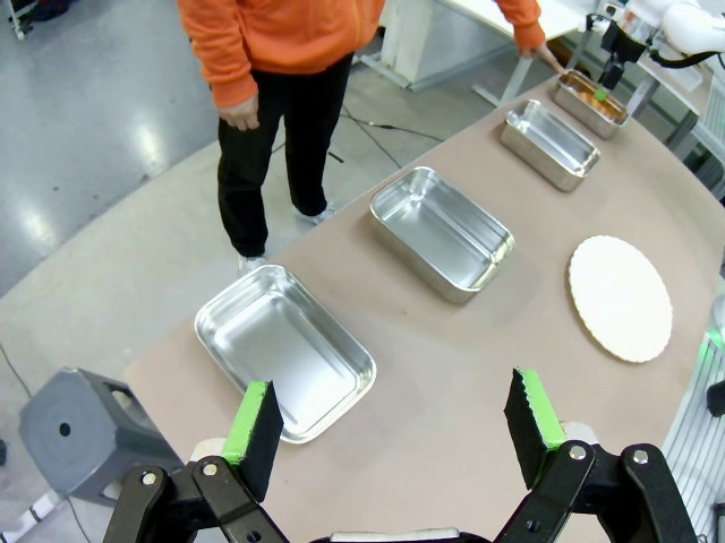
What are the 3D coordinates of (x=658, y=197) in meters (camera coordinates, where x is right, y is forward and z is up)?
(0.645, 0.719, 0.175)

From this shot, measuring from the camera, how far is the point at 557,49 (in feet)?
8.017

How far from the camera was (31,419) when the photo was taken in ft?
2.379

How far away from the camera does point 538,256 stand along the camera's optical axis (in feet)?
1.933

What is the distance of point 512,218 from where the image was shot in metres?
0.616

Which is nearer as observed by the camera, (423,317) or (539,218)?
(423,317)

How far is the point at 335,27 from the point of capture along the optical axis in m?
0.689

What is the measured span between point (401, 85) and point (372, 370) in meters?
2.099

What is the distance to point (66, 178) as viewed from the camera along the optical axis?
5.272ft

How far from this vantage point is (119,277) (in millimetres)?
1441

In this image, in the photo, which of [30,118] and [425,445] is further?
[30,118]

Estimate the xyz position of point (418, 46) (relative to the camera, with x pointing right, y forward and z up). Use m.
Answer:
(0.292, 1.892, 1.200)

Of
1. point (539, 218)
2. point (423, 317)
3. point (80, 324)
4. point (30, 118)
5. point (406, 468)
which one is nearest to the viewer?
point (406, 468)

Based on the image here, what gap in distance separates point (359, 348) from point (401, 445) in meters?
0.124

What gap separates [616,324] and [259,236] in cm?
115.6

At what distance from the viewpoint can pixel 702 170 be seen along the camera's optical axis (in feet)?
4.641

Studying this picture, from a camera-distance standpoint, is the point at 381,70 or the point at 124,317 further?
the point at 381,70

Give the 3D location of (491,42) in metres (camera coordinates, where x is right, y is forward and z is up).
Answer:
(0.831, 2.261, 1.519)

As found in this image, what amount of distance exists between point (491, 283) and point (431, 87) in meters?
1.976

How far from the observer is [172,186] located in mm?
1672

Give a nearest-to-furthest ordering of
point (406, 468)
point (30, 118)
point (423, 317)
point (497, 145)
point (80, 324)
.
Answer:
point (406, 468) → point (423, 317) → point (497, 145) → point (80, 324) → point (30, 118)

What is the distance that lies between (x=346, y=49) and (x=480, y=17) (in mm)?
544

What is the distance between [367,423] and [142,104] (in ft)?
7.161
